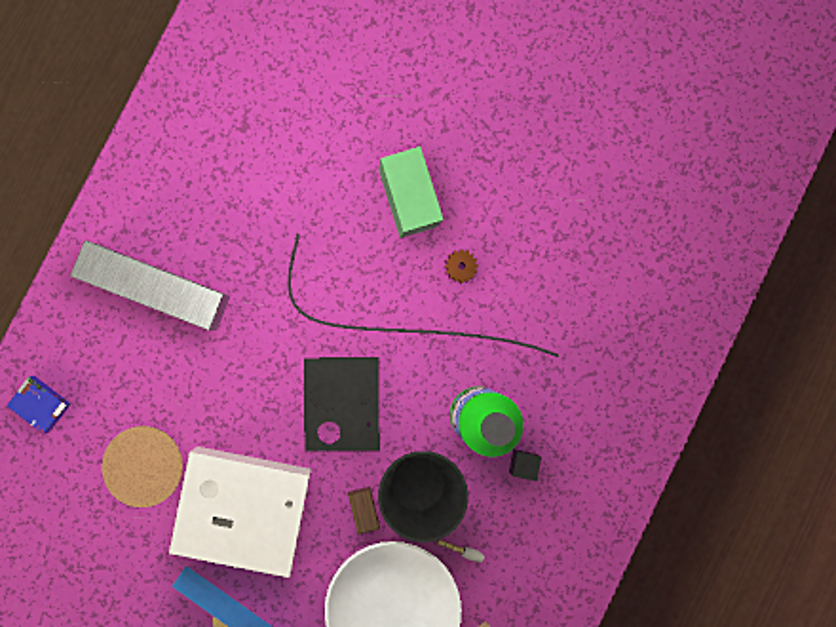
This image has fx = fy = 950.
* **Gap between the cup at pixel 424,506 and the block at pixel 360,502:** 0.015 meters
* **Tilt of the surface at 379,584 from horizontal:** 1 degree
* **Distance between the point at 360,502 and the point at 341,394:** 0.114 meters
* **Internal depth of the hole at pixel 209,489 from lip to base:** 0.006 meters
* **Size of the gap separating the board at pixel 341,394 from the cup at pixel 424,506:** 0.021 meters
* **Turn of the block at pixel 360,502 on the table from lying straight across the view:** 76 degrees
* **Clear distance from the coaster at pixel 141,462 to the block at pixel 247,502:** 0.010 meters
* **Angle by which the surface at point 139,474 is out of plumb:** 90 degrees
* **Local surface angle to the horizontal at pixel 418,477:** 0 degrees
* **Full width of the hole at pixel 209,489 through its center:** 0.019 meters
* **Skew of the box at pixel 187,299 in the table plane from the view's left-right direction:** 21 degrees
